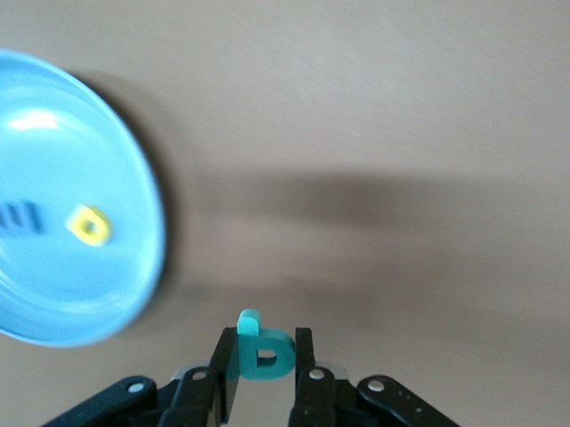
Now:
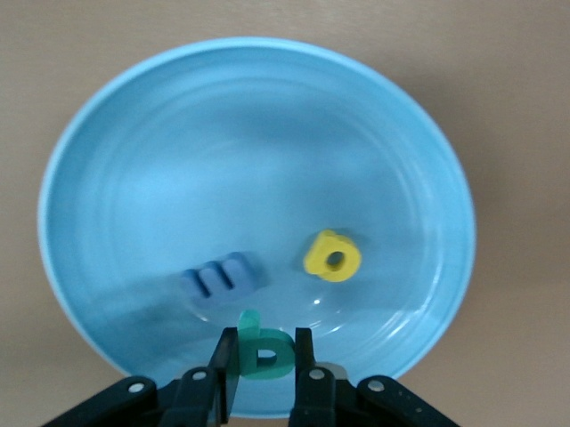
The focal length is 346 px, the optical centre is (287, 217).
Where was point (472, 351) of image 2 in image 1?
[197, 347]
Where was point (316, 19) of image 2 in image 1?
[103, 61]
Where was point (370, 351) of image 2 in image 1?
[104, 310]
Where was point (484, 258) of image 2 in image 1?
[205, 266]
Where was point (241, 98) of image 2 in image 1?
[44, 95]
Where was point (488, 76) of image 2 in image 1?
[208, 129]
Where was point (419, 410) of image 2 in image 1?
on the gripper
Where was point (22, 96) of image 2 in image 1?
out of view
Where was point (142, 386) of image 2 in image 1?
on the gripper
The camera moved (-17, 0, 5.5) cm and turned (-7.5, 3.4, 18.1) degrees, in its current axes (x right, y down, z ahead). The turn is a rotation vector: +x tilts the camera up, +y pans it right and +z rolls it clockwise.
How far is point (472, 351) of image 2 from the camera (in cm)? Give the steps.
Match in image 1: (197, 347)
Lens distortion: small
Without the rotation = (197, 347) rotated by (7.5, -3.4, -18.1) degrees = (216, 323)
Parallax in x = 216 − 472 = -256 px
Pixels from centre = 216 − 287 = -71 px
Depth = (focal length × move right − pixels from centre × move ahead) / parallax = (346 × (-17) − (-71) × 5.5) / (-256) = (-5882 − (-390.5)) / (-256) = -5491.5 / (-256) = 21.5 cm
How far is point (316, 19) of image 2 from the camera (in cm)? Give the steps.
Match in image 1: (103, 61)
Lens distortion: small
Without the rotation = (103, 61) rotated by (7.5, -3.4, -18.1) degrees = (12, 73)
Parallax in x = 12 − 316 = -304 px
Pixels from centre = 12 − 287 = -275 px
Depth = (focal length × move right − pixels from centre × move ahead) / parallax = (346 × (-17) − (-275) × 5.5) / (-304) = (-5882 − (-1512.5)) / (-304) = -4369.5 / (-304) = 14.4 cm
